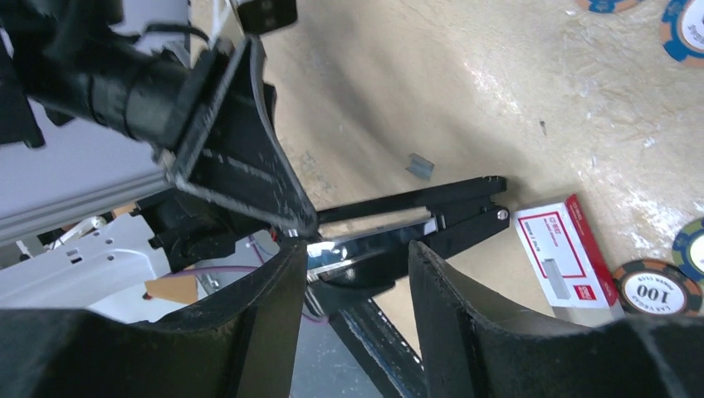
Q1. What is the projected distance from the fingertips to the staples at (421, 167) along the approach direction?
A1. About 0.134 m.

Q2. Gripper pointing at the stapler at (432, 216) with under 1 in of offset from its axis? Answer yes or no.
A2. No.

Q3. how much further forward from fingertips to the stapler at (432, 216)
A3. About 0.061 m.

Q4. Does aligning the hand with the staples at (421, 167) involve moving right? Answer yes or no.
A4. Yes.

